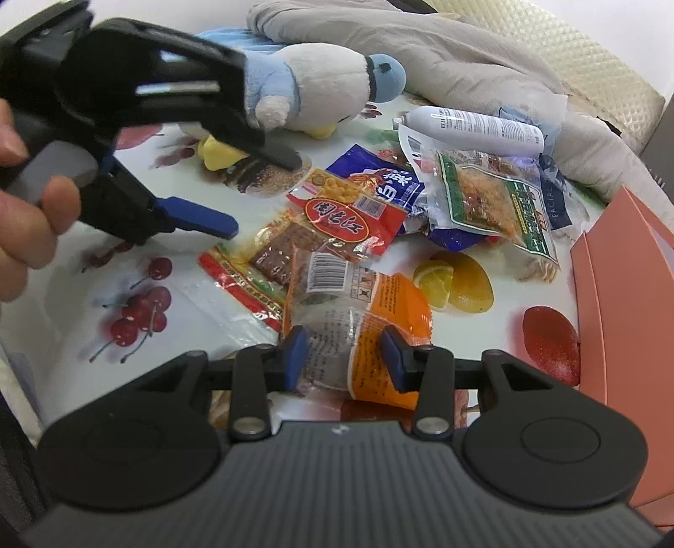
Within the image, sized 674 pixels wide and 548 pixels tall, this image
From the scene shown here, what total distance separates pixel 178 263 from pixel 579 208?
46.6 centimetres

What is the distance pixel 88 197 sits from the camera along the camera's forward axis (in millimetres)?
134

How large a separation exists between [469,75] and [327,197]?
470mm

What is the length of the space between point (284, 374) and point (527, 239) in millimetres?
244

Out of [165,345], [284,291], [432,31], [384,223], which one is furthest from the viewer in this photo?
[432,31]

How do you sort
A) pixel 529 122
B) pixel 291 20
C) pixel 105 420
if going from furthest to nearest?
pixel 291 20
pixel 529 122
pixel 105 420

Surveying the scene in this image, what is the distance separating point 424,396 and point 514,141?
42.5cm

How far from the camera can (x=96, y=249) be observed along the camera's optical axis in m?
0.172

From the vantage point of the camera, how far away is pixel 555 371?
20.4 cm

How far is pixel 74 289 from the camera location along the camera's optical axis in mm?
147

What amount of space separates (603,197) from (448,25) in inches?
19.86

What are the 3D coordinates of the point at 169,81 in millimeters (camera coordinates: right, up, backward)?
(-77, 81, -108)

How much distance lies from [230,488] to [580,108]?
73.12 inches

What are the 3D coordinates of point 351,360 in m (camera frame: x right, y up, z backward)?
(0.004, -0.044, -0.134)

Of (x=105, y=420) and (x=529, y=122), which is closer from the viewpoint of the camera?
(x=105, y=420)

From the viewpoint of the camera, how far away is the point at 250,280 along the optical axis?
0.199 metres

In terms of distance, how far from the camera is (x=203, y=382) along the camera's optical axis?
76mm

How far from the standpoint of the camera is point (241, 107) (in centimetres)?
12.7

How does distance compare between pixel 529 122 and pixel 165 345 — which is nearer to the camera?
pixel 165 345

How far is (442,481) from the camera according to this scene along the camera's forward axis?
0.042 metres

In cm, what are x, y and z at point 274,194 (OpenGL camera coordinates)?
(-5.9, 5.9, -26.6)

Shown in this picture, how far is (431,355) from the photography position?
9.1 cm

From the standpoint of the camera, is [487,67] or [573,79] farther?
[573,79]
